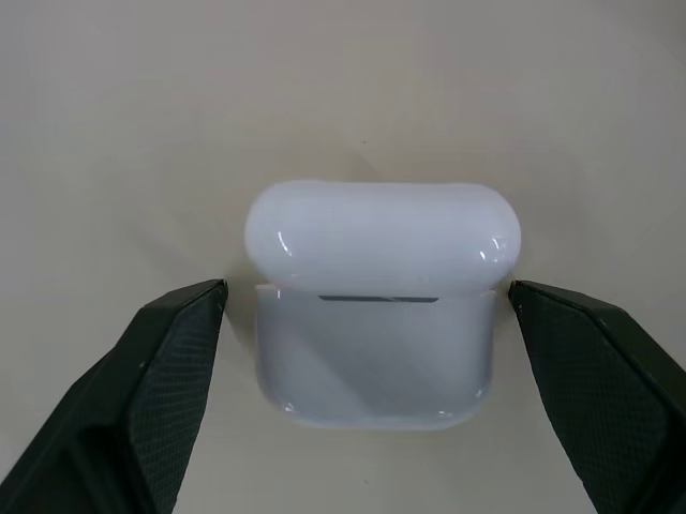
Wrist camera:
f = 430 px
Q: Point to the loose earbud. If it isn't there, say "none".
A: none
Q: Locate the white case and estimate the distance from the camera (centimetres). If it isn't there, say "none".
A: (378, 304), 8.8 cm
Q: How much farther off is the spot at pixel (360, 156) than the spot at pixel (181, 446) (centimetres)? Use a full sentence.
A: With the spot at pixel (181, 446) set to zero depth, the spot at pixel (360, 156) sits at 2.8 cm.
